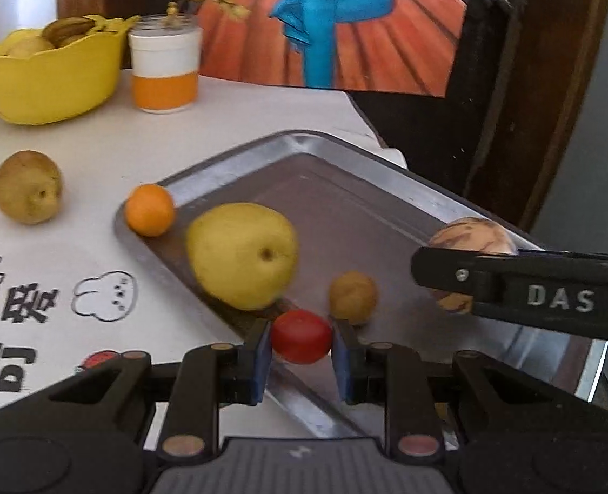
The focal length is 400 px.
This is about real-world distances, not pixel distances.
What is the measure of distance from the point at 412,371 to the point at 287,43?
77.9 centimetres

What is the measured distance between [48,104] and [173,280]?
0.29 metres

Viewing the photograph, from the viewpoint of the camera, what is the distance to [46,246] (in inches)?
9.19

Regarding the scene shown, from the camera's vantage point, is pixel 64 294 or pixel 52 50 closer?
pixel 64 294

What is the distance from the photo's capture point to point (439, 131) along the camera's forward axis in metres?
0.95

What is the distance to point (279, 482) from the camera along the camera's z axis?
52mm

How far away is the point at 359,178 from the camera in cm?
32.3

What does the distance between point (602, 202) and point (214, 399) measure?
0.76 meters

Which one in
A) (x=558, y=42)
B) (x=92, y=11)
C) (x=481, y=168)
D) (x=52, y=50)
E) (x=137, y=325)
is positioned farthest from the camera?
(x=481, y=168)

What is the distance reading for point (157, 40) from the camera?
1.178 ft

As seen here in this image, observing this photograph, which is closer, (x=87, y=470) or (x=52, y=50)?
(x=87, y=470)

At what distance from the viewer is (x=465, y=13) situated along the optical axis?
749 mm

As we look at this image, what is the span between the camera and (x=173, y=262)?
0.24 metres

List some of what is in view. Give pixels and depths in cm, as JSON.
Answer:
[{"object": "yellow bowl", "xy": [47, 74], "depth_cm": 31.4}, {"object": "metal tray", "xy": [352, 193], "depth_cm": 30.7}, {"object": "orange-white cup", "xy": [166, 71], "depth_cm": 38.6}, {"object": "small red tomato", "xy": [301, 336], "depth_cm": 13.9}, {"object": "small tan fruit", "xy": [353, 296], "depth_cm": 20.2}, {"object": "brown pear", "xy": [28, 187], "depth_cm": 22.4}]

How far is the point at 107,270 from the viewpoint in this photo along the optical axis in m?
0.23

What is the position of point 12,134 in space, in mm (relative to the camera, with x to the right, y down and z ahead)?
(-332, -124, 355)

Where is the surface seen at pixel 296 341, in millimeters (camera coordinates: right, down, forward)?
(-2, 33, 138)

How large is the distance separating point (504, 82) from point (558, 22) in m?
0.24
